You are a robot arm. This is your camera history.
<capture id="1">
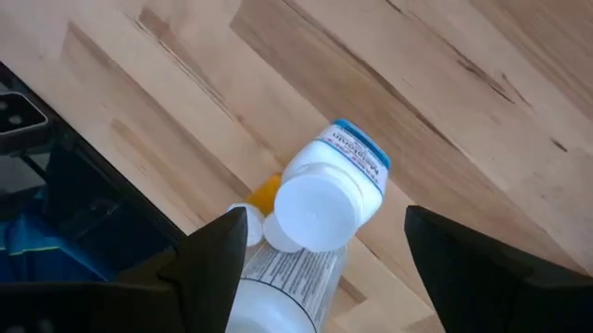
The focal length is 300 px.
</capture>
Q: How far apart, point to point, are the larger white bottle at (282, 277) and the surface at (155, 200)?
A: Roughly 0.185 m.
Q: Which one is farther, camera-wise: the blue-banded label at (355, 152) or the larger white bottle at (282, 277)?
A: The larger white bottle.
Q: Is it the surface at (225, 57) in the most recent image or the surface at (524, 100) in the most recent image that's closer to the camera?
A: The surface at (524, 100) in the most recent image.
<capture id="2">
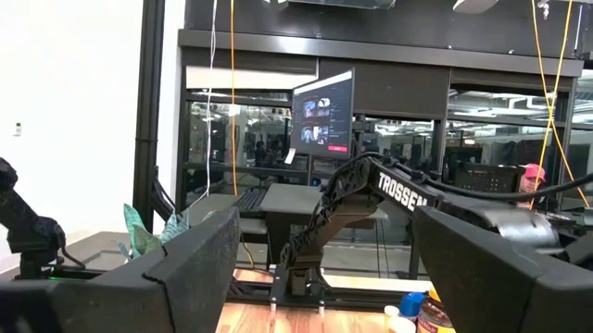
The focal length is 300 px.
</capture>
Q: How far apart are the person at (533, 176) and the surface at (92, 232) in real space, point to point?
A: Roughly 3.926 m.
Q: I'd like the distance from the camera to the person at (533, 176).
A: Roughly 2.097 m.
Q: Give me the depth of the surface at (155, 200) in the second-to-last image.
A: Roughly 0.288 m.
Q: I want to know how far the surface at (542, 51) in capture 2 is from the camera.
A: Roughly 3.409 m.
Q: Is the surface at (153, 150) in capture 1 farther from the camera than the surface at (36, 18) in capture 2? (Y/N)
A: N.
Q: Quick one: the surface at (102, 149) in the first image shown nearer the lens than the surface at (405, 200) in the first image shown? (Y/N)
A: N.
